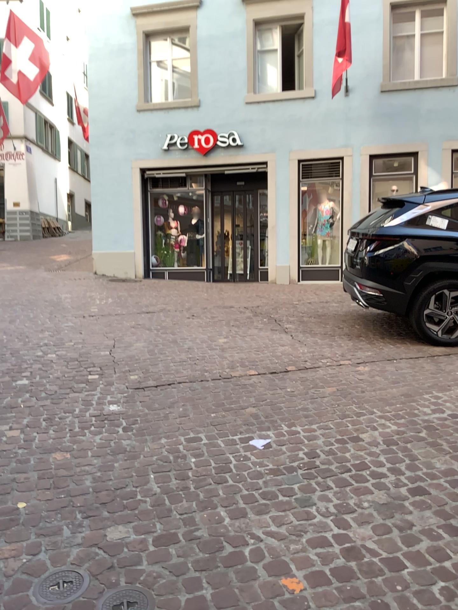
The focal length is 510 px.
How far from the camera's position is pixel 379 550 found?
212 cm

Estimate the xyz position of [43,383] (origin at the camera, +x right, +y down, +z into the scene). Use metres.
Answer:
(-1.52, 0.66, 4.13)

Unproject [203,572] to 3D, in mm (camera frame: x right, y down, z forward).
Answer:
(-107, 1057, 1992)

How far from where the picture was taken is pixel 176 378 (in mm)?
4281

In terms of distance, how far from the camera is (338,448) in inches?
119

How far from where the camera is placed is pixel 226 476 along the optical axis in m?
2.71

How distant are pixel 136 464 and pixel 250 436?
75cm

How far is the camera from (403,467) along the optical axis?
2.80 meters

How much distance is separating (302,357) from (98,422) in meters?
2.18

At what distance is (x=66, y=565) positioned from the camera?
6.69ft

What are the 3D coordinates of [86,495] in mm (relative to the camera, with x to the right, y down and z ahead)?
(-717, 958, 2521)

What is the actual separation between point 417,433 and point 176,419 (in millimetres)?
1574

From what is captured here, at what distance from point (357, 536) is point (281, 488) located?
1.59ft

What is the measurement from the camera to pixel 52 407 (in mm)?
3658

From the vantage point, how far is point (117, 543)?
2.17 metres

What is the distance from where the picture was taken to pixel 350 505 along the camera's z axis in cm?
245
